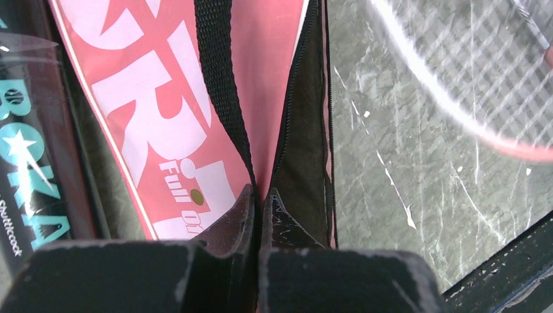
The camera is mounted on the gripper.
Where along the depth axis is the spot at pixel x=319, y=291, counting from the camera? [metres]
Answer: 0.031 metres.
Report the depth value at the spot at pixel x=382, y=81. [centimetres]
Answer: 29.8 centimetres.
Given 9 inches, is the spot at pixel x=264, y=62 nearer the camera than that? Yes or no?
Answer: Yes.
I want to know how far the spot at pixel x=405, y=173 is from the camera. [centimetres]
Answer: 31.9 centimetres.
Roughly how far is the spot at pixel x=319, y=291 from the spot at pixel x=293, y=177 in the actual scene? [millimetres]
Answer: 224 millimetres.
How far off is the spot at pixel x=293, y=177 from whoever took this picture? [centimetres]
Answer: 25.5 centimetres.
